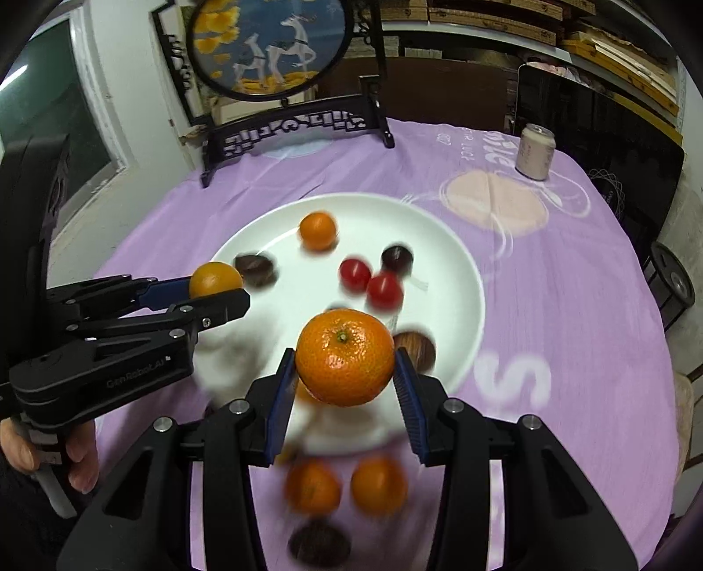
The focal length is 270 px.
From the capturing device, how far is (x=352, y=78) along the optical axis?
2.957 ft

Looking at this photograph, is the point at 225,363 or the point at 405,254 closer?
the point at 225,363

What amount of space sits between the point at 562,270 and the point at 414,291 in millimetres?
182

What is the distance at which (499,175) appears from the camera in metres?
0.365

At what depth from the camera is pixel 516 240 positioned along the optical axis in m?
0.268

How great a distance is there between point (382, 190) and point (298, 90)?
0.929ft

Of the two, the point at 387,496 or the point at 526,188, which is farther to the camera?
the point at 526,188

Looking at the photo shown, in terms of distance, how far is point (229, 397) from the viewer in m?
0.176

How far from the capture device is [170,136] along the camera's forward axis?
1.019m

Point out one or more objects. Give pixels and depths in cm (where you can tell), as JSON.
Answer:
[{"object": "dark fruit", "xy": [319, 547]}, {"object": "dimpled mandarin", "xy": [345, 357], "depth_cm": 10.3}, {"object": "small can", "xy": [535, 152], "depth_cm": 32.2}]

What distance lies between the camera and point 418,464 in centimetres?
15.3

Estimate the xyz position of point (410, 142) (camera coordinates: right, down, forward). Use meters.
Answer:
(0.120, -0.279, 0.461)

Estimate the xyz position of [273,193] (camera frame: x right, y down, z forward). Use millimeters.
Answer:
(-116, -145, 391)

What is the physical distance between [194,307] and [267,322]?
11.4 centimetres

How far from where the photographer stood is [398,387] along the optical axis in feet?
0.339

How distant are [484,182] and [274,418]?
1.351ft

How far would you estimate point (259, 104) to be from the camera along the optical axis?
3.439 ft

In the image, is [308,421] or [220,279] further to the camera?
[308,421]
